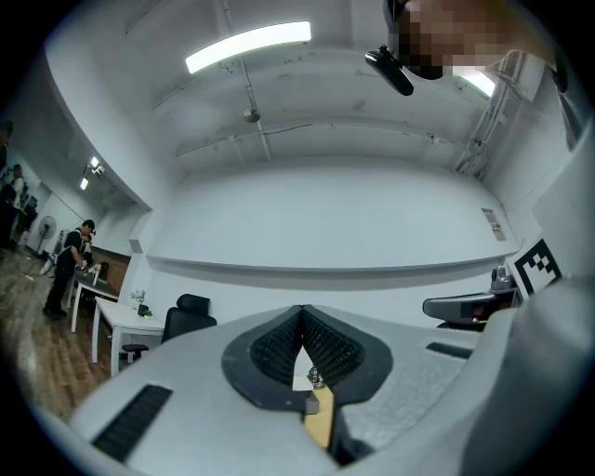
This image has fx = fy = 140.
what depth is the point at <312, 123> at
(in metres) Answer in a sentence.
In this image, the depth of the point at <312, 123> is roughly 1.46 m.
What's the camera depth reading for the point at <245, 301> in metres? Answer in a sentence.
Seen from the camera, the point at <245, 301> lies at a depth of 1.15 m.
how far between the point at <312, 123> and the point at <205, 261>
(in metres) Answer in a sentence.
Taking depth into account, the point at <312, 123> and the point at <205, 261> are 1.99 m apart.
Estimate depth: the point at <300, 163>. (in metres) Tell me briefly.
The depth at the point at <300, 163> is 1.84 m.
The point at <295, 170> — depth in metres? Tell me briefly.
The point at <295, 170> is at a depth of 1.76 m.
